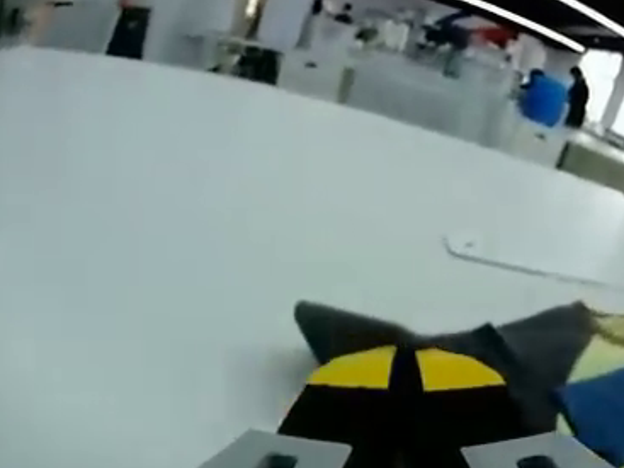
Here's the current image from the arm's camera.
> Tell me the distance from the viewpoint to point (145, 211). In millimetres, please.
332
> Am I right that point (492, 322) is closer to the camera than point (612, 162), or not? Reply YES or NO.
YES.
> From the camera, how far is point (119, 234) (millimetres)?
296
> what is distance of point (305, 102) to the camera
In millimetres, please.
846
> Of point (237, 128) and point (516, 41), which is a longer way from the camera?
point (516, 41)
